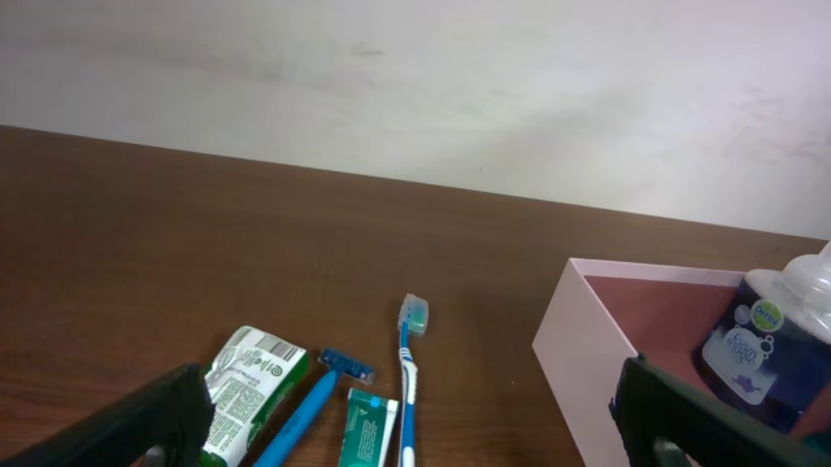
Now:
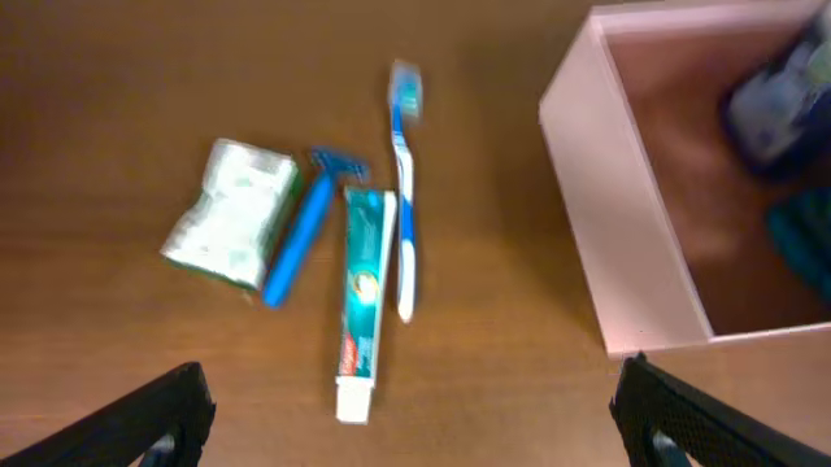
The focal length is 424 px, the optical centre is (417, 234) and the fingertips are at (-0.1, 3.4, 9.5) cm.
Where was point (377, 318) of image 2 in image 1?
out of view
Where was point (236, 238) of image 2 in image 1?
[231, 410]
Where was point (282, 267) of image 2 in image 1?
[269, 455]
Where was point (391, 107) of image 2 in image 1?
[401, 326]
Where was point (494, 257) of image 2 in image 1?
out of view
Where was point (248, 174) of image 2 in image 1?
[261, 355]
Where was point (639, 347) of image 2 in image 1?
out of view
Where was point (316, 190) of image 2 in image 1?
[319, 386]
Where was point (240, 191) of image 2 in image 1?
[250, 367]
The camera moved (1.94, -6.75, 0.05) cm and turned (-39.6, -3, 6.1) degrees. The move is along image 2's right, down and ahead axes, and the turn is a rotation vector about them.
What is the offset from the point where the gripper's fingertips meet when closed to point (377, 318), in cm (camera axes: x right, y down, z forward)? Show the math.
Match in image 1: out of view, so can't triangulate
Depth ≈ 25.2 cm
Right of the camera = (x − centre x) × depth ÷ focal length = (377 − 417) × 25.2 ÷ 424 = -2.4 cm
Down from the camera = (y − centre y) × depth ÷ focal length = (318 − 234) × 25.2 ÷ 424 = 5.0 cm
From the fingertips = (right, down, depth) − fingertips = (-2.4, 5.0, 25.2) − (-0.1, 3.4, 9.5) = (-2.3, 1.6, 15.7) cm
If I closed now, would that point be between the fingertips? no
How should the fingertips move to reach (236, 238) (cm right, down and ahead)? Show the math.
Match in image 1: (231, 410)
Lens distortion: small
With the camera's turn undone = (231, 410) rotated by (39.6, 3, -6.1) degrees = (268, 121)
Disparity in y = 121 − 238 = -117 px
Pixels from centre = 121 − 234 = -113 px
Depth = (focal length × move down − pixels from centre × move ahead) ÷ disparity = (424 × (-6.75) − (-113) × 0.05) ÷ (-117) = (-2862 − (-5.65)) ÷ (-117) = -2856.35 ÷ (-117) = 24.4 cm
Right of the camera = (x − centre x) × depth ÷ focal length = (236 − 417) × 24.4 ÷ 424 = -10.4 cm
Down from the camera = (y − centre y) × depth ÷ focal length = (238 − 234) × 24.4 ÷ 424 = 0.2 cm
From the fingertips = (right, down, depth) − fingertips = (-10.4, 0.2, 24.4) − (-0.1, 3.4, 9.5) = (-10.3, -3.2, 14.9) cm
If I closed now, would that point be between the fingertips? no
